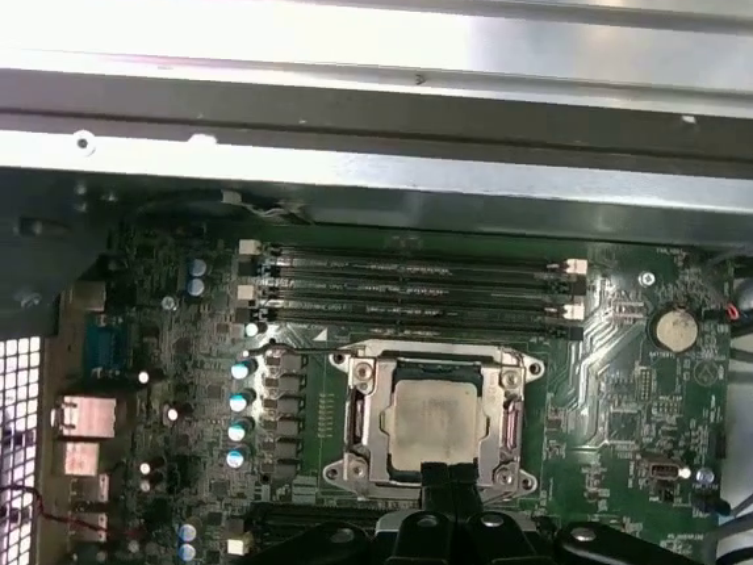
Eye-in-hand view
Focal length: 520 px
Q: How much is the width of the coin battery? Use a full sentence.
A: The coin battery is approximately 2.3cm in width.
Q: Checking: how far is the silver cpu cover from my camera right now? Use a full sentence.
A: From where the picture was taken, the silver cpu cover is about 24.4cm away.
